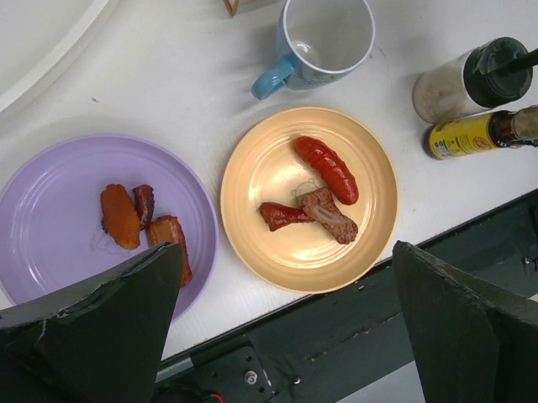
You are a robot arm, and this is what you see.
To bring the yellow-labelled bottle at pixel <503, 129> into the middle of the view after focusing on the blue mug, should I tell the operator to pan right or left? Right.
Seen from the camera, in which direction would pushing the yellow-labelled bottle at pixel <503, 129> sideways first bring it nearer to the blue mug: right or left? Left.
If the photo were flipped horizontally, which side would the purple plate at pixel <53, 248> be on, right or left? Right.
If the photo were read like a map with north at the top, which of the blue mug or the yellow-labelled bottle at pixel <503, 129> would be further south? The yellow-labelled bottle.
